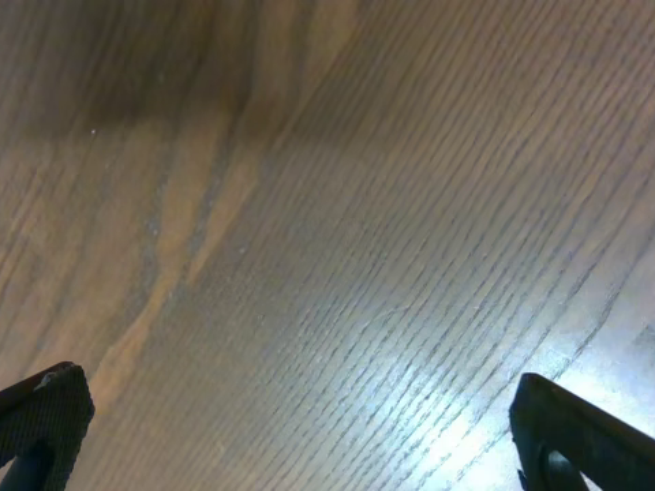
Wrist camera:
Now determine: pixel column 588, row 467 or pixel column 496, row 423, which is farther from the camera?
=> That's pixel column 496, row 423.
Need depth of pixel column 210, row 116 from the camera. Round it.
=> Around 8 in.
does pixel column 475, row 261 sit further than 10 in away from the lens
(yes/no)
=> no
